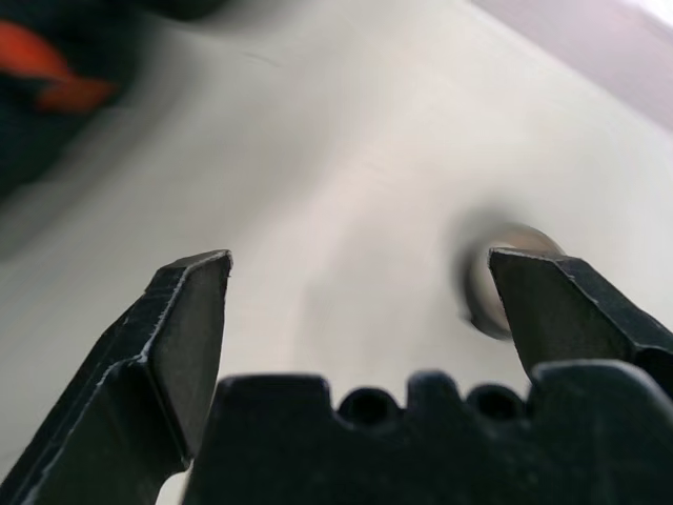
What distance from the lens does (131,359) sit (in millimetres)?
56

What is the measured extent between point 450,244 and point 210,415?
0.159 meters

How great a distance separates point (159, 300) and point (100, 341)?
10 millimetres

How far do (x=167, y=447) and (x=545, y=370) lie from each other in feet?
0.186

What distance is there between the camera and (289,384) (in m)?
0.054

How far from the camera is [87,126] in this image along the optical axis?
0.157 metres

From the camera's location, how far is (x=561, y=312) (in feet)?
0.244

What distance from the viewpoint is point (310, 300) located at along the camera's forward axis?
165mm

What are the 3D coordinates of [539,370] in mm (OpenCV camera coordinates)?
(26, 15, 53)

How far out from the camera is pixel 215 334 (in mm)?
87

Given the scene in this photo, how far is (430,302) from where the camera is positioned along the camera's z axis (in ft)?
0.590

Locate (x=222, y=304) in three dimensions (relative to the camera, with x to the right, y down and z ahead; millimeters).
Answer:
(-26, 13, 97)

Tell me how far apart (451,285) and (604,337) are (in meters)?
0.121

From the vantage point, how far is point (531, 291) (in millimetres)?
85

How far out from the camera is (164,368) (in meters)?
0.060

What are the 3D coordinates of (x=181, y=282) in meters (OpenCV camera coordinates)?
(-0.026, 0.006, 0.071)
